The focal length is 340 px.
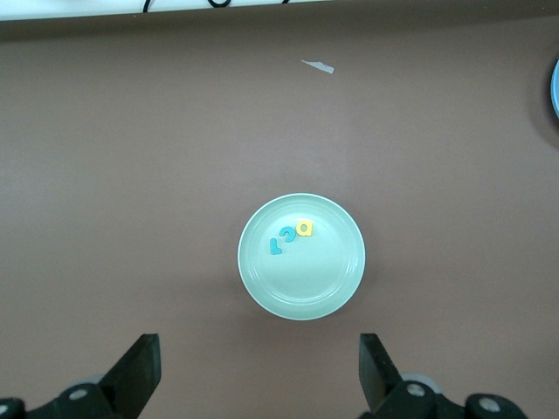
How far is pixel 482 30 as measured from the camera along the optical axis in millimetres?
542

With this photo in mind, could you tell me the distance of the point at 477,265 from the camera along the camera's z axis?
542mm

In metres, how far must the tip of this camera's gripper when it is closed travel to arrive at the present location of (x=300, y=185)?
0.40

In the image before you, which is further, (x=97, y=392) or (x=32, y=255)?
(x=32, y=255)

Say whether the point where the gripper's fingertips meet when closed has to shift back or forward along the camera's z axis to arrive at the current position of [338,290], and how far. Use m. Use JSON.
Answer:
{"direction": "forward", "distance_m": 0.368}

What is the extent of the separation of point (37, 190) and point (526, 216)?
806mm

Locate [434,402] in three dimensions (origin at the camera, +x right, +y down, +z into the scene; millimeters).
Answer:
(45, 56, 99)

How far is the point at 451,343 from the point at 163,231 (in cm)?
50.2

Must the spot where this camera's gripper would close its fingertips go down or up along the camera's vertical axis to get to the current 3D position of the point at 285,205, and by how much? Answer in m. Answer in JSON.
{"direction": "up", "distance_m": 0.074}

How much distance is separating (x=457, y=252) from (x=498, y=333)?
0.15 m

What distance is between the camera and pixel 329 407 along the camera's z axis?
0.55m

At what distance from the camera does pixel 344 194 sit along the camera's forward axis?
0.55 metres

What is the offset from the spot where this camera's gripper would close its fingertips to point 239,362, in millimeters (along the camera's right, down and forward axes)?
(-59, 183, 388)

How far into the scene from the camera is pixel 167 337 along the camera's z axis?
55.7 centimetres

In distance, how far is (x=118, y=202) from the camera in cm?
56.0

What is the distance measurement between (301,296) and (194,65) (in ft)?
1.36

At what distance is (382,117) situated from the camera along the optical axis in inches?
21.52

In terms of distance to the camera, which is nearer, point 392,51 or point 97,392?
point 97,392

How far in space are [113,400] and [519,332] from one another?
2.054ft

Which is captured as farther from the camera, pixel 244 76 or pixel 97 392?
pixel 244 76

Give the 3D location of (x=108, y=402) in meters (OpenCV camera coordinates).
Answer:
(-0.055, 0.060, 0.106)

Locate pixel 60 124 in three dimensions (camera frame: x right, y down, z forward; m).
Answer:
(-0.372, -0.149, 0.563)

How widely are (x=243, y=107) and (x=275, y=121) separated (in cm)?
5.8

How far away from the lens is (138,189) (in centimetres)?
55.9

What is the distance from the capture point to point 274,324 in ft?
1.81
